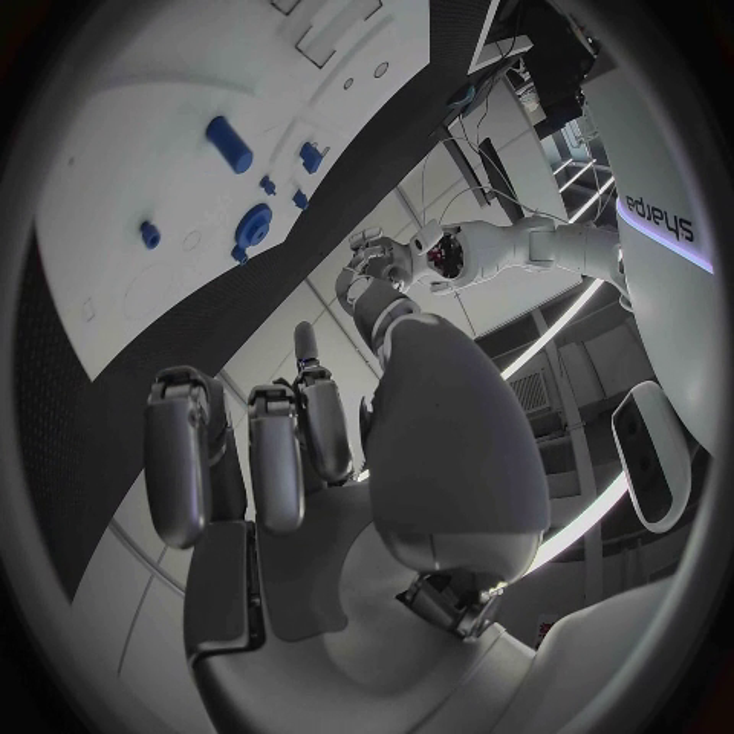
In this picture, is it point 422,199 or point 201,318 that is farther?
point 422,199

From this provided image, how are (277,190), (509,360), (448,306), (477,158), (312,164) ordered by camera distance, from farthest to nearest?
1. (509,360)
2. (448,306)
3. (477,158)
4. (277,190)
5. (312,164)

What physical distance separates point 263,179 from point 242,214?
0.159ft

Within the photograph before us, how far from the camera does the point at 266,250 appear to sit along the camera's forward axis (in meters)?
0.381

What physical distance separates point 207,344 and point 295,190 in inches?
14.94

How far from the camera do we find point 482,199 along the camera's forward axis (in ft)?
2.400

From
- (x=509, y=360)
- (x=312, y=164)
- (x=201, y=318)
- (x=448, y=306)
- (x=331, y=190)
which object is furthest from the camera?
(x=509, y=360)

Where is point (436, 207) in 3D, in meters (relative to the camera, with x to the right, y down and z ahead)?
(0.535, -0.905, 1.246)

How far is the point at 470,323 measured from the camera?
154.1cm

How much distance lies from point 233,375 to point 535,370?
3275 mm

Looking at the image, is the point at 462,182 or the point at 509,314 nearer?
the point at 462,182

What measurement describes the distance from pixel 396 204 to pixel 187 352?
57.98 inches

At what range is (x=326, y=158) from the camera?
0.256m

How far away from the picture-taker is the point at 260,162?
163 millimetres

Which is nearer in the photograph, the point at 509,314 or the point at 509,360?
the point at 509,314

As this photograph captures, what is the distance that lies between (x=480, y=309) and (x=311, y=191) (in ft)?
5.093

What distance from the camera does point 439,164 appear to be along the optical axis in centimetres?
107.3

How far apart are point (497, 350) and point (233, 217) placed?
9.813ft

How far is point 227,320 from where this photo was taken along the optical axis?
466 mm

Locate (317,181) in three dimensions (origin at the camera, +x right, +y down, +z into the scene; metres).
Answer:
(-0.077, -0.261, 0.304)

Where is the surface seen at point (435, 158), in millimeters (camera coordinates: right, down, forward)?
(493, -1113, 1060)

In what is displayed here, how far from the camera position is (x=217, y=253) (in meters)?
0.225

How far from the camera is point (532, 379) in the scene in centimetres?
215.6
